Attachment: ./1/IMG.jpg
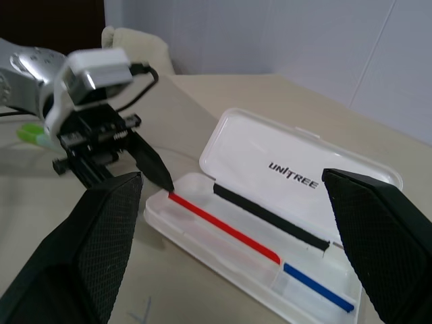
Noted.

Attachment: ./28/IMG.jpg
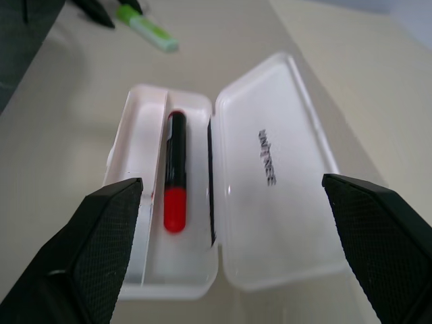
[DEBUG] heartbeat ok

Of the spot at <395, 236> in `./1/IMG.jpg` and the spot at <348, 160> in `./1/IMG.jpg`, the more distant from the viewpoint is the spot at <348, 160> in `./1/IMG.jpg`.
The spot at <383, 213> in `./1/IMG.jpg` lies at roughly 2.6 inches from the camera.
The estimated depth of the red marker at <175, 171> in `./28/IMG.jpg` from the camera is 8.4 inches.
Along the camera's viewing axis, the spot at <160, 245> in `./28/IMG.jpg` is 7.5 inches out.
